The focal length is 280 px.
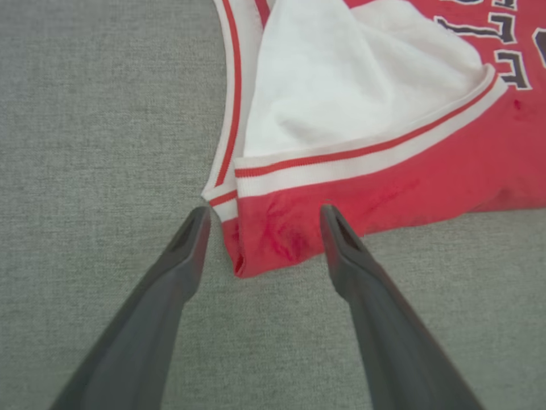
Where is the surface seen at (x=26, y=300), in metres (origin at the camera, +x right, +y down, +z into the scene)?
(-0.110, 0.043, 0.115)

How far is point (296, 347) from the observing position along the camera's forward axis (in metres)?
0.13

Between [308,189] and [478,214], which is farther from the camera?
[478,214]

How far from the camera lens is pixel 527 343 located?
0.16 metres

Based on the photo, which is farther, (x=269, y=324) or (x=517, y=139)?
(x=517, y=139)

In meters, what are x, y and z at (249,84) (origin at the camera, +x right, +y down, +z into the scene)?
(-0.012, -0.063, 0.143)

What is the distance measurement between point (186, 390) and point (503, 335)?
0.17 metres

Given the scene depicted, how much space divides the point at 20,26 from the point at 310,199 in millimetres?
177

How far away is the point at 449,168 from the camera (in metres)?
0.15

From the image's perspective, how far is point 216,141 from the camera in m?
0.14

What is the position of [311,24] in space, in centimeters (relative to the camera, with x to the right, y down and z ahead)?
(1.9, -9.0, 13.5)

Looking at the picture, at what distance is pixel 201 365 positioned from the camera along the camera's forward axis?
0.415 feet

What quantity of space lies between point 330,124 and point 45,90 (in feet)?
0.47

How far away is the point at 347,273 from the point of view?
82mm

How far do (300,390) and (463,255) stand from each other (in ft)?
0.36

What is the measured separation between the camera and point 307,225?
0.435 feet

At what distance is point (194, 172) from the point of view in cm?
13.3

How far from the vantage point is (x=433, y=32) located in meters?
0.15

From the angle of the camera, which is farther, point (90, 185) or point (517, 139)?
point (517, 139)

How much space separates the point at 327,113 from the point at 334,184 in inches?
1.40

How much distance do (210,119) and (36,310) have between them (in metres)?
0.12
